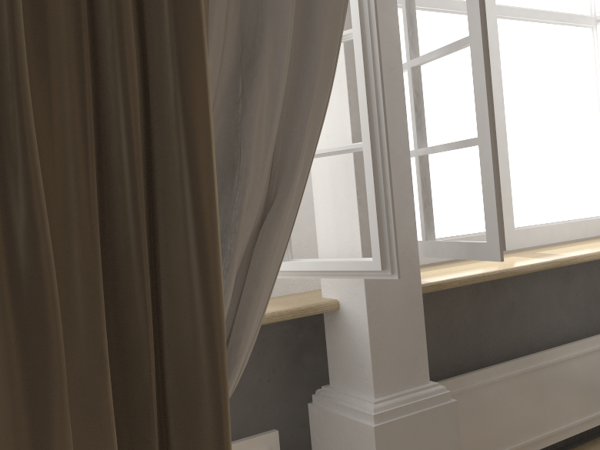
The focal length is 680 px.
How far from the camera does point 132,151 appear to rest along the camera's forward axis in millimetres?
1019

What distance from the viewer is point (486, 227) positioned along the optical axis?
1830 millimetres

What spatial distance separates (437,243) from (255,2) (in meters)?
1.04

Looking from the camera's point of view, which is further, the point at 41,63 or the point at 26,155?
the point at 41,63

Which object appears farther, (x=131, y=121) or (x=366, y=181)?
(x=366, y=181)

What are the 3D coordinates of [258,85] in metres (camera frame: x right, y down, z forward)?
(-0.07, -0.25, 1.21)

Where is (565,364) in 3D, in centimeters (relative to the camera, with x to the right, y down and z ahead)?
(102, 54, 266)

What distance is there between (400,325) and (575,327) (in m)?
1.34

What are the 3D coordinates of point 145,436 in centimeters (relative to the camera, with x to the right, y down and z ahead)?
(-24, 33, 105)

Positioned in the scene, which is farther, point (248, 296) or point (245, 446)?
point (245, 446)

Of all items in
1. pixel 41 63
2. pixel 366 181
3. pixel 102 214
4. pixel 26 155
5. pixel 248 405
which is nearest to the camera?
pixel 26 155

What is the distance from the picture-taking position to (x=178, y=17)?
3.36 feet

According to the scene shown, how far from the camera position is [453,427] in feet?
6.22

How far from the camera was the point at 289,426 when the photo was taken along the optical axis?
2.09m

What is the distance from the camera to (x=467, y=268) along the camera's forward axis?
2.40 meters

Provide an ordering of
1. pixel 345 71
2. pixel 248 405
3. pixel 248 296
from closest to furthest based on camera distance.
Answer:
pixel 248 296 → pixel 345 71 → pixel 248 405

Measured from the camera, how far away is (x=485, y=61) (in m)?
1.78

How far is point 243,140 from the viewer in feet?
3.93

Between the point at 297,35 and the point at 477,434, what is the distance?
5.38 ft

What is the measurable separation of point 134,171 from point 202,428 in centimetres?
40

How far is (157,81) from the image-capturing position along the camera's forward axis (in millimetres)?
1048

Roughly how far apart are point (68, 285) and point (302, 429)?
4.30 ft

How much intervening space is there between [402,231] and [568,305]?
4.32 feet
